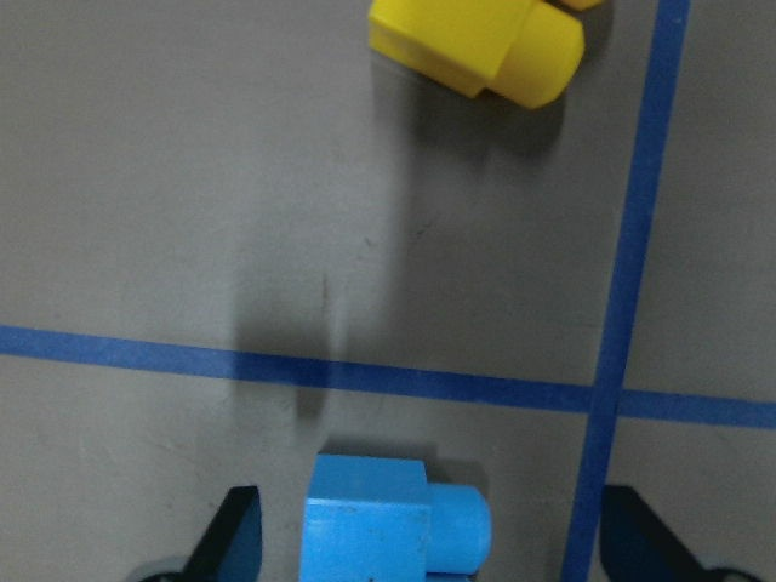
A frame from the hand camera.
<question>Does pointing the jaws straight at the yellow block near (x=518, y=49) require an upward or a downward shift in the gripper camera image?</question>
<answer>up</answer>
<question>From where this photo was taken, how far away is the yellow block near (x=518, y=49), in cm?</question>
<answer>15.0</answer>
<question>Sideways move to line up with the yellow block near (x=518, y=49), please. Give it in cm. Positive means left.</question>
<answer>-2.2</answer>
